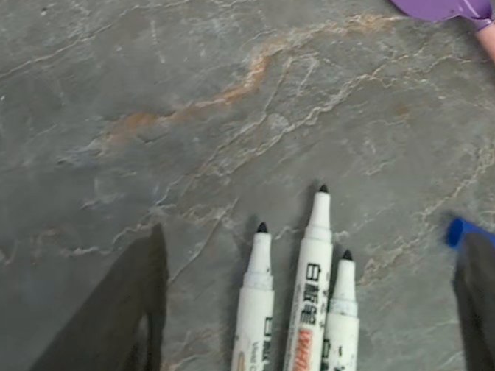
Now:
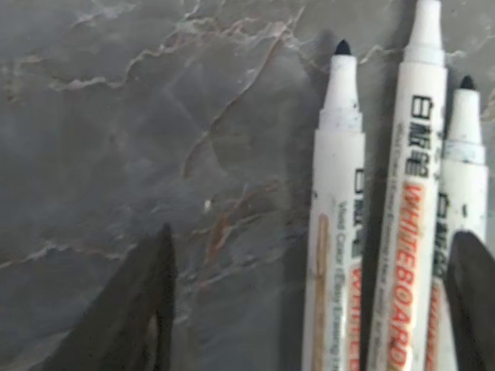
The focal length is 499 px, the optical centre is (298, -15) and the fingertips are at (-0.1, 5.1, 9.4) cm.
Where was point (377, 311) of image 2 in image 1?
out of view
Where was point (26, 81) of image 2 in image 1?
[45, 248]
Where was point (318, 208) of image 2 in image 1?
[238, 348]
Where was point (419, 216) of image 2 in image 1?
[308, 354]
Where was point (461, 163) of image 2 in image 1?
[339, 314]
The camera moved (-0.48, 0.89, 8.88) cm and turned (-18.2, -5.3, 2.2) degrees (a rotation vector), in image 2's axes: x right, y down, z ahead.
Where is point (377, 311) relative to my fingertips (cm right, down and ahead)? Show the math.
Same point in image 1: out of view, so can't triangulate
Estimated depth ≈ 12.8 cm
Right of the camera ≈ 2.0 cm
Down from the camera ≈ 7.9 cm
From the fingertips = (right, down, depth) - fingertips = (2.0, 7.9, 12.8) - (-0.1, 5.1, 9.4) = (2.1, 2.8, 3.4) cm
Would the fingertips close on that exact spot? no
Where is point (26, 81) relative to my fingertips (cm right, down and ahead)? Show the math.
Same point in image 1: (45, 248)
Lens distortion: small
Without the rotation = (45, 248) rotated by (18.2, 5.3, -2.2) degrees = (129, 71)
Parallax in x = 129 - 26 = 103 px
Pixels from centre = 129 - 298 = -169 px
Depth = (focal length · move right - pixels from centre · move ahead) / parallax = (499 · (-0.48) - (-169) · 8.88) / 103 = (-239.52 - (-1500.72)) / 103 = 1261.2 / 103 = 12.2 cm
Right of the camera ≈ -6.7 cm
Down from the camera ≈ 2.2 cm
From the fingertips = (right, down, depth) - fingertips = (-6.7, 2.2, 12.2) - (-0.1, 5.1, 9.4) = (-6.6, -2.9, 2.8) cm
Would the fingertips close on that exact spot? no
